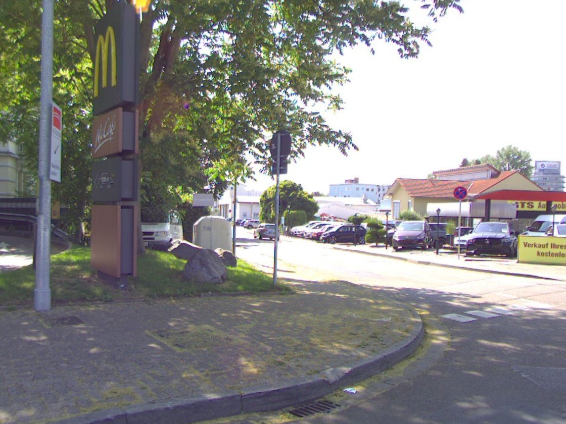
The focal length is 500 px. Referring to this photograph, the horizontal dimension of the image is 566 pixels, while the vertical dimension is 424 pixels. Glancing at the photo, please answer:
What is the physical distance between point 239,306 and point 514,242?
17.7 m

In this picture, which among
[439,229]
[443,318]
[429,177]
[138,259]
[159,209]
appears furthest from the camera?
[429,177]

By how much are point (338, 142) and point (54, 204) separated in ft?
38.9

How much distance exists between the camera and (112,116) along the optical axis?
24.5 ft

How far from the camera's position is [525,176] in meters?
61.4

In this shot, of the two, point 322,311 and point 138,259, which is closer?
point 322,311

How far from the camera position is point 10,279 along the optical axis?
7.04 m

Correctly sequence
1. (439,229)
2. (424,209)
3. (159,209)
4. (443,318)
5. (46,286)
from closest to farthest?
1. (46,286)
2. (443,318)
3. (159,209)
4. (439,229)
5. (424,209)

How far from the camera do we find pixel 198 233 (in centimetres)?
1869

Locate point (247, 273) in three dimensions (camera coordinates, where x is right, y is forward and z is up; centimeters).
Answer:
(-73, 1005, -121)

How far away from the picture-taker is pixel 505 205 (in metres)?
48.7

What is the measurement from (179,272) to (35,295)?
10.3ft

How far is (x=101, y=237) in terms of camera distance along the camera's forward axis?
7.78 metres

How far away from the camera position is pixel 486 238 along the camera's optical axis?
2463 centimetres

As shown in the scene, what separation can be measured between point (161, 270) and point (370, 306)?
374 centimetres

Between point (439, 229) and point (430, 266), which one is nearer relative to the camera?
point (430, 266)

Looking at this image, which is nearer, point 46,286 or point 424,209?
point 46,286

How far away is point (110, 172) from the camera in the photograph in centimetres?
757

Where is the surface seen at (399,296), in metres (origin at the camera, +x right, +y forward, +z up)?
(2.28, 10.28, -1.62)

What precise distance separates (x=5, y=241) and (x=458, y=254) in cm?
1894

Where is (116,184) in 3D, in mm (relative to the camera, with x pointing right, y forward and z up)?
(-2575, 7441, 402)

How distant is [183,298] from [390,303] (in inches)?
135

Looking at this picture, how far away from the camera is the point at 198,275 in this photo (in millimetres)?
8769
